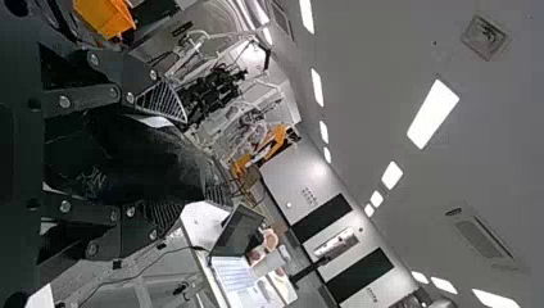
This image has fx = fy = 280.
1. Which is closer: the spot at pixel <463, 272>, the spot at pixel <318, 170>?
The spot at pixel <463, 272>
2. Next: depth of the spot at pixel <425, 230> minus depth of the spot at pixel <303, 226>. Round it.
-3.1 m
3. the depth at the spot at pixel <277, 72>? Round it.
7.6 m
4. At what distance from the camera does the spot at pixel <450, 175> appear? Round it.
3.3 m
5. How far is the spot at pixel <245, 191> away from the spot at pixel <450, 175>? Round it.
3.0 m
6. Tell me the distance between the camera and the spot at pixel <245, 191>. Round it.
4.8 m
